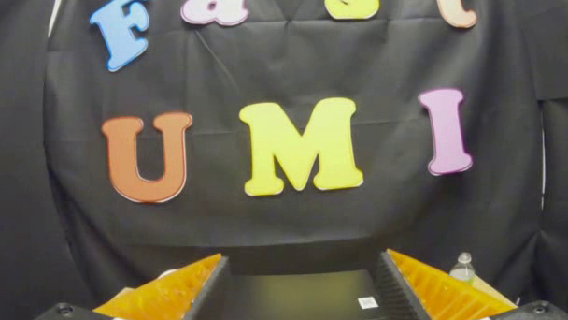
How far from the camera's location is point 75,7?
900 millimetres

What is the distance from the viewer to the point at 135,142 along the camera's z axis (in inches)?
35.25

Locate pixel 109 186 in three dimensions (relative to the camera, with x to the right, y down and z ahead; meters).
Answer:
(-0.582, 0.112, 0.879)

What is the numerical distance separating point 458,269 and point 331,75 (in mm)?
744

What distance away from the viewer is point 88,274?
859 millimetres

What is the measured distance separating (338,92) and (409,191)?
1.389 ft

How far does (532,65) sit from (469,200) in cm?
71.6

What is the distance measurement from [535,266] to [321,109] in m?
1.137

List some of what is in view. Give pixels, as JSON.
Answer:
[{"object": "clear plastic bottle", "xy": [463, 267]}]

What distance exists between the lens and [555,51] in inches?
27.77

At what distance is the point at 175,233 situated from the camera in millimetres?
863

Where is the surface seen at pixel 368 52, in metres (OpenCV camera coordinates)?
(0.282, -0.412, 0.926)

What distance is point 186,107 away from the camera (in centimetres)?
91.1

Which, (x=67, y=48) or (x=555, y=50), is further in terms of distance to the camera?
(x=67, y=48)

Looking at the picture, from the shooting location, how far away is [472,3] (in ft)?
2.957

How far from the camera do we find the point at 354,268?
2.839 ft
